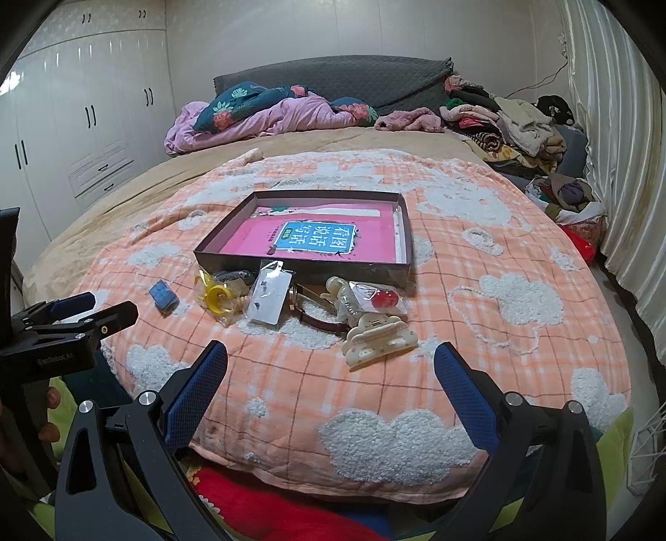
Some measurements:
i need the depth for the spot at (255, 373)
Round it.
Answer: 0.24 m.
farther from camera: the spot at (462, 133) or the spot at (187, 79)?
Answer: The spot at (187, 79).
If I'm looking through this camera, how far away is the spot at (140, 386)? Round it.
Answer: 0.24 m.
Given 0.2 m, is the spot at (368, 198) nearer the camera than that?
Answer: No.
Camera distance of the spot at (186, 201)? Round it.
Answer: 0.63 m.
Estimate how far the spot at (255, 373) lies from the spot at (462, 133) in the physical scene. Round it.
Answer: 1.83 m.
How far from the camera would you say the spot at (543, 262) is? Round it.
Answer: 0.32 m.
